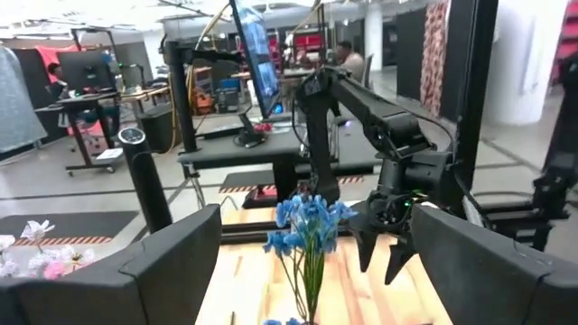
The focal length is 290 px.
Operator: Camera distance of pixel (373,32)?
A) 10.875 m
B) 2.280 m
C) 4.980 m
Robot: C) 4.980 m
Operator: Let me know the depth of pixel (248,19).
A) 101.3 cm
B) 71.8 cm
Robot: A) 101.3 cm
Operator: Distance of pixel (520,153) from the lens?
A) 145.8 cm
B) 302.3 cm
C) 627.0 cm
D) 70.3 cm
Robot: B) 302.3 cm
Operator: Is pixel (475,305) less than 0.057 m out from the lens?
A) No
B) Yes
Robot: A) No
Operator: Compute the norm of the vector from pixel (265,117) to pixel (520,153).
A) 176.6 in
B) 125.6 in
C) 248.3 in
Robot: B) 125.6 in
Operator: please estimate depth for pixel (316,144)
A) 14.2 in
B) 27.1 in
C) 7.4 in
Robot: B) 27.1 in
